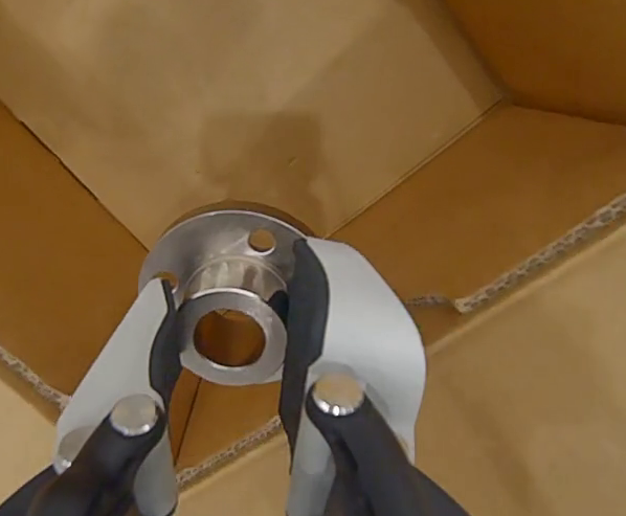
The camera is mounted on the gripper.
The small metal flanged hub located at (232, 326) and the spot at pixel (339, 193): distance?
Options: 0.13 m | 0.19 m | 0.28 m
=> 0.19 m
Quick one: depth of the small metal flanged hub located at (232, 326)?
Options: 0.12 m | 0.36 m | 0.18 m | 0.26 m
=> 0.12 m
Please verify whether the lens is less than 0.051 m from the spot at pixel (231, 248).
Options: No | Yes
=> No
Which is nearer to us in this shot, the spot at pixel (338, 2) or the spot at pixel (311, 491)?
Options: the spot at pixel (311, 491) | the spot at pixel (338, 2)
=> the spot at pixel (311, 491)
Let me know the depth of the spot at pixel (581, 92).
Options: 0.28 m | 0.20 m
=> 0.20 m
